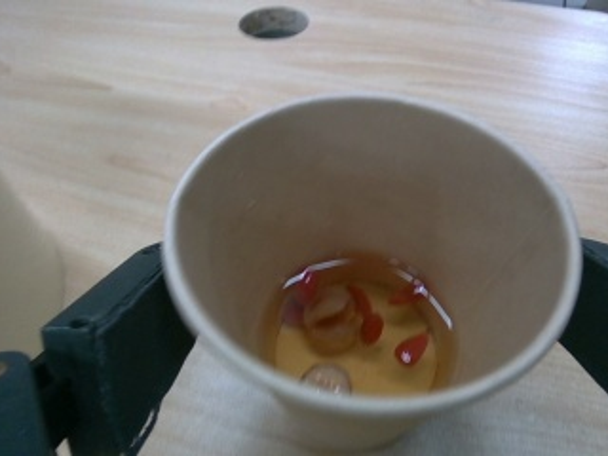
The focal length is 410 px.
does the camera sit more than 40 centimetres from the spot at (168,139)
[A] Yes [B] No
B
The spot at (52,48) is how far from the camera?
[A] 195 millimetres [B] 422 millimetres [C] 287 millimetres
C
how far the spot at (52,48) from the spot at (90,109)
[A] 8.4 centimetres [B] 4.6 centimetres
A
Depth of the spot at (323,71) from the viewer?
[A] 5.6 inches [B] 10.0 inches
B
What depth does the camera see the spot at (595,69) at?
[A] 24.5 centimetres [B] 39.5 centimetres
A
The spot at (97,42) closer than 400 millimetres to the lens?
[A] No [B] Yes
B
